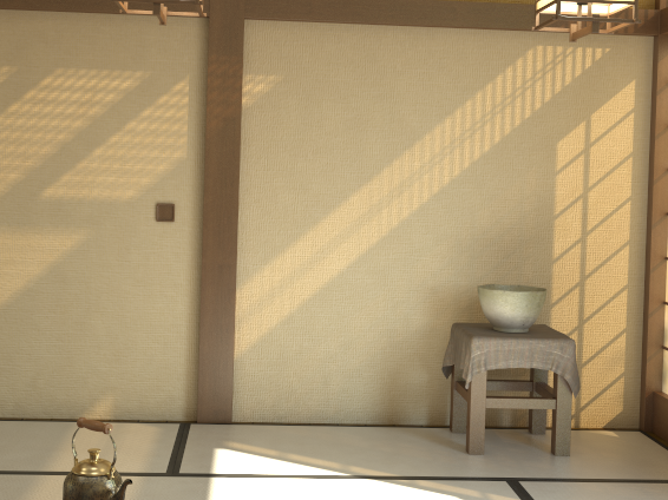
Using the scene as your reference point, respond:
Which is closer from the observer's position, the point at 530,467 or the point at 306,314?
the point at 530,467

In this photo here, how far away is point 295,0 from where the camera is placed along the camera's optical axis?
5.65m

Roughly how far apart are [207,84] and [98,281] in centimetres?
124

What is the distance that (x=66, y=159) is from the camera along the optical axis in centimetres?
569

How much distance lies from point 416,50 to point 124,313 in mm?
2175

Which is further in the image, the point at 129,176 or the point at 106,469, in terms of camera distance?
the point at 129,176

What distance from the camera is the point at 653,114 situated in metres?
5.88

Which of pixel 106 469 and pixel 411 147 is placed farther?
pixel 411 147

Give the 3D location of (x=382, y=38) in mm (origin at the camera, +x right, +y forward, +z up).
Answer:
(272, 5770, 1178)

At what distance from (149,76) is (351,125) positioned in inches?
45.1

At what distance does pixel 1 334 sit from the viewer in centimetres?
573

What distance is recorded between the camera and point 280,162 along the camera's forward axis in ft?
19.0

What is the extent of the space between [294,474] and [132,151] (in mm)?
2013

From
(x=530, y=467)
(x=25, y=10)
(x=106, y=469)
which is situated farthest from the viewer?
(x=25, y=10)

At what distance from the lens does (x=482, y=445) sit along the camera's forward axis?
17.4 feet

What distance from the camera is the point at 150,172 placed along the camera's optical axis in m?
5.73

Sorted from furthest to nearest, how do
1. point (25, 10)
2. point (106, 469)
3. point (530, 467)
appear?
point (25, 10) > point (530, 467) > point (106, 469)

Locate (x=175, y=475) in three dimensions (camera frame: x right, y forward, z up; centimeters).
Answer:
(-72, 477, -101)

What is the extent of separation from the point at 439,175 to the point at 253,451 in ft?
6.01

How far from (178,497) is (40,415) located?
163 cm

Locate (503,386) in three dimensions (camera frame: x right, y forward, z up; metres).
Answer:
(0.92, 5.76, -0.74)

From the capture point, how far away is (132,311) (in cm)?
578

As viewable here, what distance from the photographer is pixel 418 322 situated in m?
5.91
